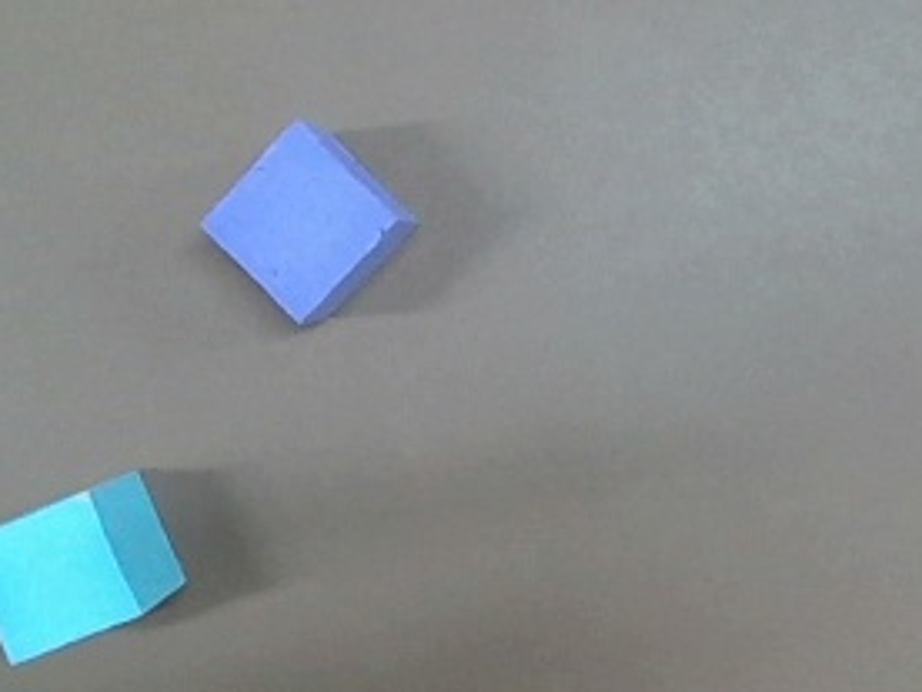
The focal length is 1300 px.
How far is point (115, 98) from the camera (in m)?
0.586
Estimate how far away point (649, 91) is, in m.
0.588
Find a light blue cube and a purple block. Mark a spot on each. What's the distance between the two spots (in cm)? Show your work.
Light blue cube: at (85, 563), depth ≈ 54.5 cm
Purple block: at (309, 218), depth ≈ 53.6 cm
Difference in the image plane ≈ 17.4 cm
Depth difference = 54.5 − 53.6 = 0.9 cm
Distance = √(difference in the image plane² + depth difference²) = √(17.4² + 0.9²) = 17.4 cm
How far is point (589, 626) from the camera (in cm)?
61.4
